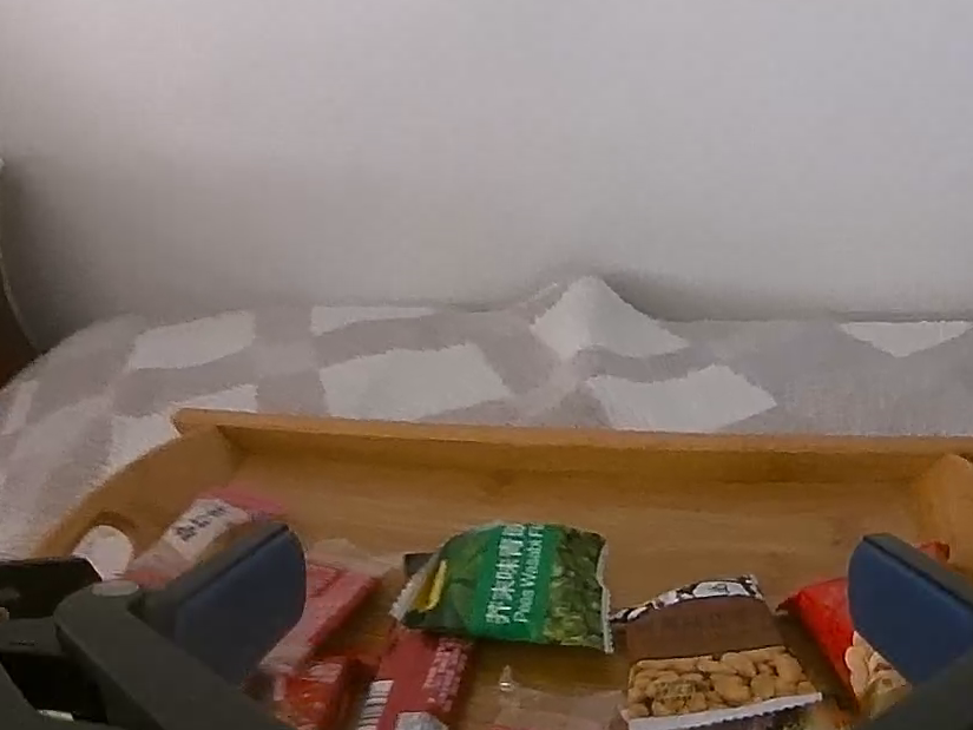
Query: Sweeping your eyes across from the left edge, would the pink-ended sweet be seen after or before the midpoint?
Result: Before
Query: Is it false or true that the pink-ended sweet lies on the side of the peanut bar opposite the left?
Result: False
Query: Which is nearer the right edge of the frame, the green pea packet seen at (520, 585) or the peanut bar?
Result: The peanut bar
